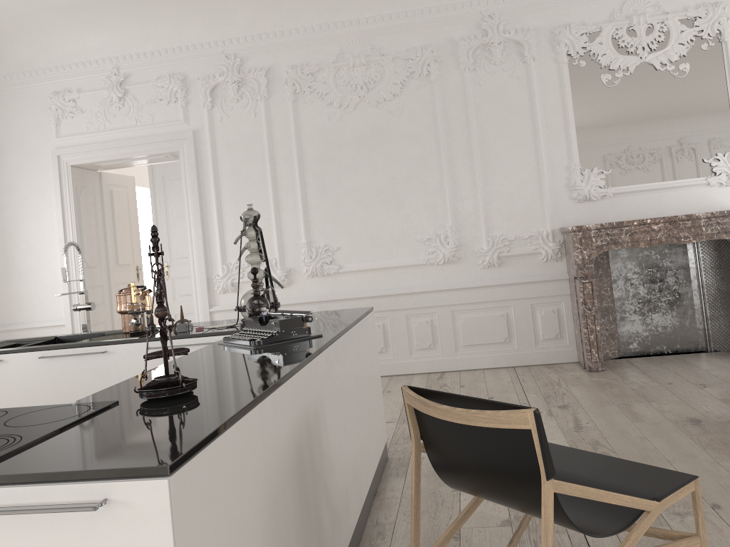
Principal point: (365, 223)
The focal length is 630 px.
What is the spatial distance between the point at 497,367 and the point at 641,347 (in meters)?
1.32

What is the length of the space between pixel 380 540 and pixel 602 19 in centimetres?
498

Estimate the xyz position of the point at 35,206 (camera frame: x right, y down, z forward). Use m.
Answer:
(-3.46, -0.17, 6.62)

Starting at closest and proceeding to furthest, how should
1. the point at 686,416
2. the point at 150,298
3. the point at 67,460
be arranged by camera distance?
the point at 67,460 < the point at 150,298 < the point at 686,416

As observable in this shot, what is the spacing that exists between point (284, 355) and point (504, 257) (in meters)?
3.97

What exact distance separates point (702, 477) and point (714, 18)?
4322 mm

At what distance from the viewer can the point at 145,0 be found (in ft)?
19.8

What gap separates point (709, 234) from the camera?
5.19m

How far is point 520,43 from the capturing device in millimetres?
5883

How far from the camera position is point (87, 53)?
653 cm

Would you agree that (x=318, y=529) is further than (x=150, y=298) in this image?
No

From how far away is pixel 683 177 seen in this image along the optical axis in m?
5.67

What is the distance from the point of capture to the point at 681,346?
5740mm

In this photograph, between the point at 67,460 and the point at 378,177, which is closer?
the point at 67,460

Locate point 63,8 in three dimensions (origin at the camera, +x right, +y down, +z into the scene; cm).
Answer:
(-289, -206, 604)

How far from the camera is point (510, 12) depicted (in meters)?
5.92

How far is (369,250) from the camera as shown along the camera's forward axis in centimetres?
608

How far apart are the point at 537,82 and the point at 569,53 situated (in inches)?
15.2

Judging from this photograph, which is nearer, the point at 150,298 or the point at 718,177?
the point at 150,298

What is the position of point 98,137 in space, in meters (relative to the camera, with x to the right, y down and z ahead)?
(-2.76, -0.89, 6.52)

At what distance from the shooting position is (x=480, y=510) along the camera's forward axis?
2854 mm

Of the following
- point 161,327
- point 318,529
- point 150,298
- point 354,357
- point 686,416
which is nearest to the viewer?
point 161,327

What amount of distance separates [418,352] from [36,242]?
163 inches
